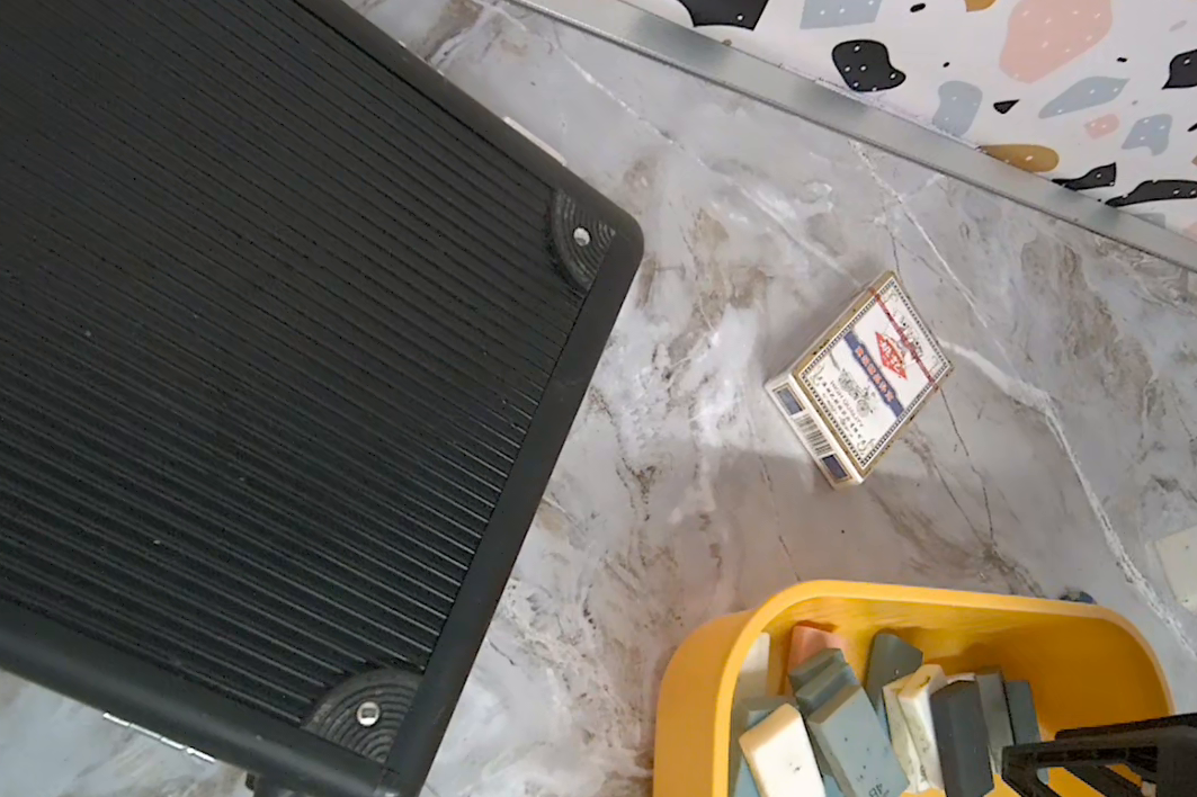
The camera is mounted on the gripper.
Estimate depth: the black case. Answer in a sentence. It's about 0.193 m away.
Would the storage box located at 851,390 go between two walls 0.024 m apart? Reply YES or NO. NO.
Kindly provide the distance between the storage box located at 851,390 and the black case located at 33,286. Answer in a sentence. It comes to 0.309 m.
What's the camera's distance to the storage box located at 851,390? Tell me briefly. 0.350 m from the camera.
